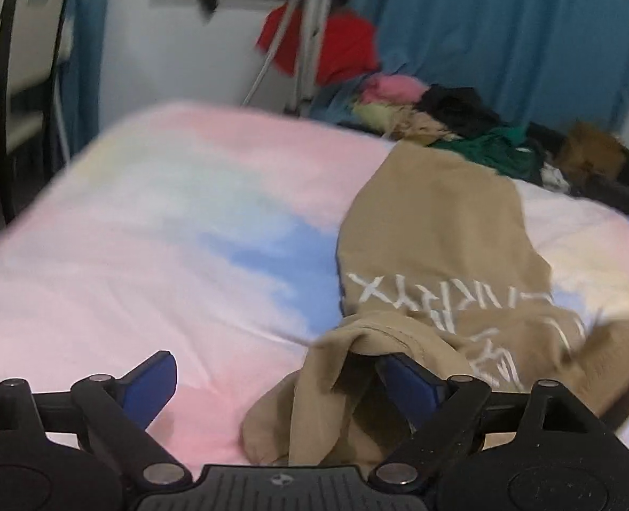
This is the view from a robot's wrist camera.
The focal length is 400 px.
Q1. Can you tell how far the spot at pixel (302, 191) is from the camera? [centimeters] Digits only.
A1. 43.1

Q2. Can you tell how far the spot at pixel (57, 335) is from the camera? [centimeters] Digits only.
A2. 21.4

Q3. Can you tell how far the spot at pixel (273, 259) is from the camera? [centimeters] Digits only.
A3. 32.5

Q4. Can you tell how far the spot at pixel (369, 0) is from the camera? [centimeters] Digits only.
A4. 130.0

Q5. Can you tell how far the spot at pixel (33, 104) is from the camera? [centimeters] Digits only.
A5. 128.0

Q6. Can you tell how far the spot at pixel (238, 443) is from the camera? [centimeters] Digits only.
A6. 18.4

